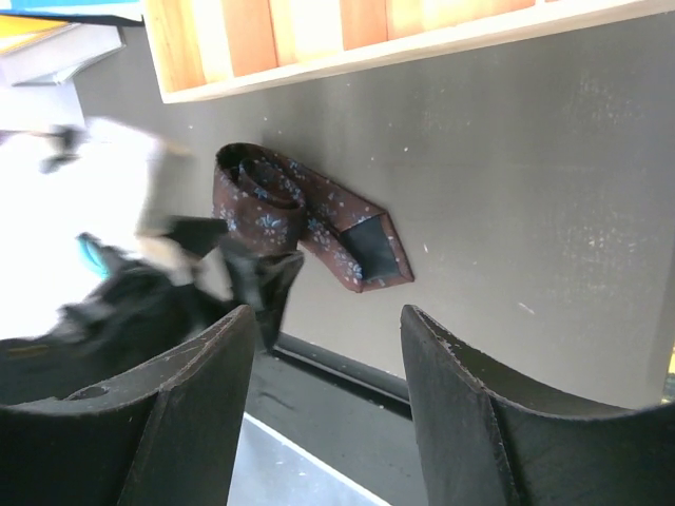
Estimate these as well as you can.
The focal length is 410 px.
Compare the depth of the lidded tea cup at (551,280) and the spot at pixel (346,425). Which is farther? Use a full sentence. I don't see any lidded tea cup in this image.
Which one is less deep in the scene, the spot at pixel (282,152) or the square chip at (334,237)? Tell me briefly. I can't see the square chip here.
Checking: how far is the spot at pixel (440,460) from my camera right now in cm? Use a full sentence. In this image, the depth of the spot at pixel (440,460) is roughly 9.6 cm.
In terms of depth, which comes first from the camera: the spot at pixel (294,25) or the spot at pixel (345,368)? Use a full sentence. Between the spot at pixel (294,25) and the spot at pixel (345,368), the lens is nearest to the spot at pixel (294,25).
